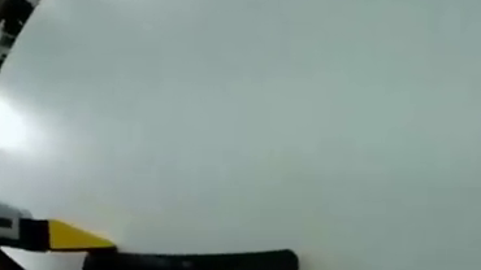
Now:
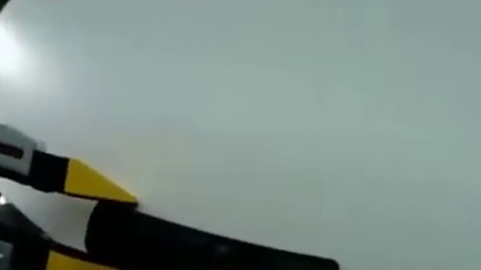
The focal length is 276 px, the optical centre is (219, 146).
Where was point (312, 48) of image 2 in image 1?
[265, 58]
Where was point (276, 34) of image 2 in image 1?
[229, 54]
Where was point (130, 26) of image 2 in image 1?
[105, 80]
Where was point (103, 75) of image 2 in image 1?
[90, 131]
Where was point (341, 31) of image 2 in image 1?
[289, 33]
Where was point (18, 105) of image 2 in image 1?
[25, 173]
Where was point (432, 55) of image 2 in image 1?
[385, 26]
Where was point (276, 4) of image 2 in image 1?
[226, 25]
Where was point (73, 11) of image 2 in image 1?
[55, 75]
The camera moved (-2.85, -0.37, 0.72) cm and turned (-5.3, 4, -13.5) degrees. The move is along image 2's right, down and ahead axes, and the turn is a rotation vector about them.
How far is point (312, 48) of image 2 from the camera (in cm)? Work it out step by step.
Same point in image 1: (265, 58)
Lens distortion: too large to triangulate
Depth by eye ≈ 17.0 cm
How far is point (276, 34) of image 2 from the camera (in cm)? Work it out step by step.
Same point in image 1: (229, 54)
Lens distortion: too large to triangulate
Depth by eye ≈ 18.4 cm
